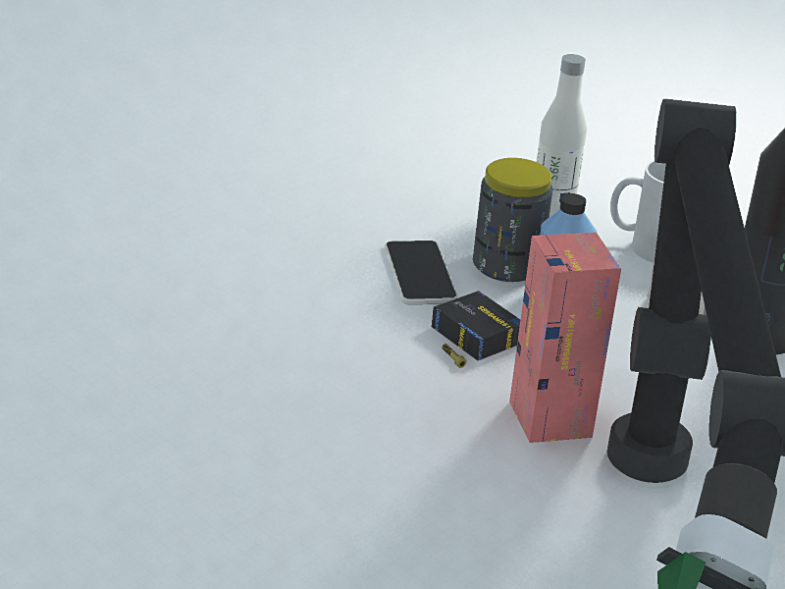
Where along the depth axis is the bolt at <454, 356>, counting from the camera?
1.8 meters
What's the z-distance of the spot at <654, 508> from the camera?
1.6 meters
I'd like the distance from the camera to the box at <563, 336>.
1.6 meters
